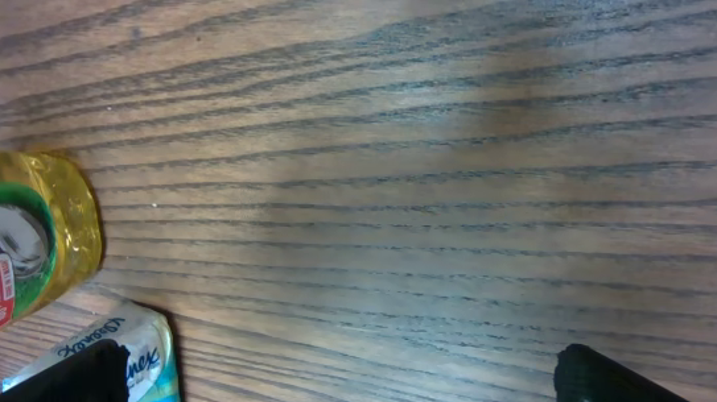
Tell me the gap between the fingertips and the bottle seen at column 17, row 232.
=> around 4.8 in
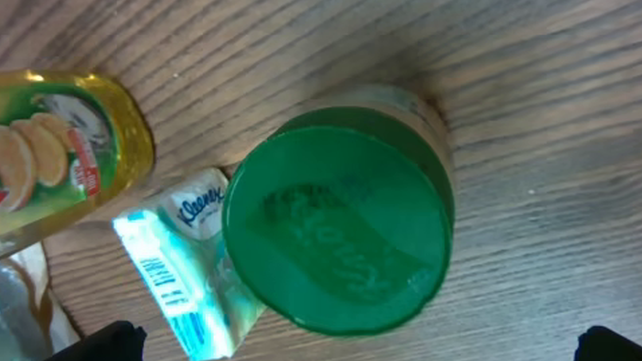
Tell me the gap between the fingertips and the bottle seen at column 50, row 149.
=> around 5.8 in
